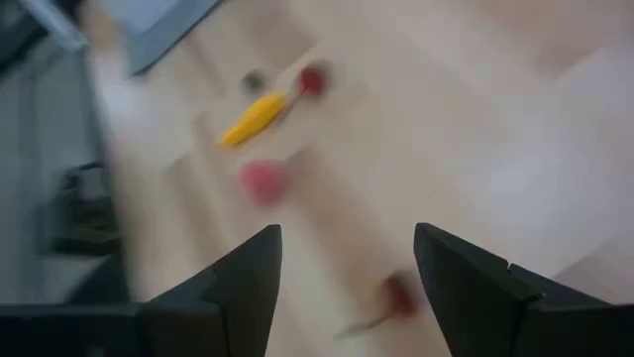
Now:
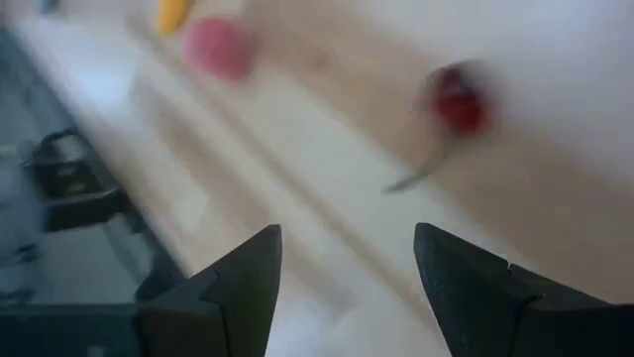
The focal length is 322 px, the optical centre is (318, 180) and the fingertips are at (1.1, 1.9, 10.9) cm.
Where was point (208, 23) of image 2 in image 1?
[262, 166]
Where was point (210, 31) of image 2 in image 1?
[259, 173]
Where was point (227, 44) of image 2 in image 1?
[268, 183]
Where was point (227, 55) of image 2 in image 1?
[266, 190]
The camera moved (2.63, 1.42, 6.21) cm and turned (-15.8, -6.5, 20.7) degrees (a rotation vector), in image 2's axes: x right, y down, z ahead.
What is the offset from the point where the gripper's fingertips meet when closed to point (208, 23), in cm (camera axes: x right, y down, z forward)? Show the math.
In image 1: (262, 166)
Lens distortion: small
Corrected for the turn = (262, 166) rotated by (15.8, 6.5, -20.7) degrees = (279, 92)
Disparity in x = 279 - 208 = 71 px
Pixels from centre = 279 - 318 = -39 px
Depth = (focal length · move right - pixels from centre · move ahead) / disparity = (322 · 2.63 - (-39) · 6.21) / 71 = (846.86 - (-242.19)) / 71 = 1089.05 / 71 = 15.3 cm
Right of the camera = (x - centre x) · depth / focal length = (208 - 318) · 15.3 / 322 = -5.2 cm
Down from the camera = (y - centre y) · depth / focal length = (23 - 180) · 15.3 / 322 = -7.5 cm
From the fingertips = (right, down, depth) - fingertips = (-5.2, -7.5, 15.3) - (1.1, 1.9, 10.9) = (-6.3, -9.4, 4.4) cm
If I closed now, would that point be between the fingertips? no
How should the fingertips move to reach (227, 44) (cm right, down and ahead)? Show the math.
In image 1: (268, 183)
Lens distortion: small
Corrected for the turn = (268, 183) rotated by (15.8, 6.5, -20.7) degrees = (292, 106)
Disparity in x = 292 - 227 = 65 px
Pixels from centre = 292 - 318 = -26 px
Depth = (focal length · move right - pixels from centre · move ahead) / disparity = (322 · 2.63 - (-26) · 6.21) / 65 = (846.86 - (-161.46)) / 65 = 1008.32 / 65 = 15.5 cm
Right of the camera = (x - centre x) · depth / focal length = (227 - 318) · 15.5 / 322 = -4.4 cm
Down from the camera = (y - centre y) · depth / focal length = (44 - 180) · 15.5 / 322 = -6.5 cm
From the fingertips = (right, down, depth) - fingertips = (-4.4, -6.5, 15.5) - (1.1, 1.9, 10.9) = (-5.5, -8.4, 4.6) cm
If I closed now, would that point be between the fingertips? no
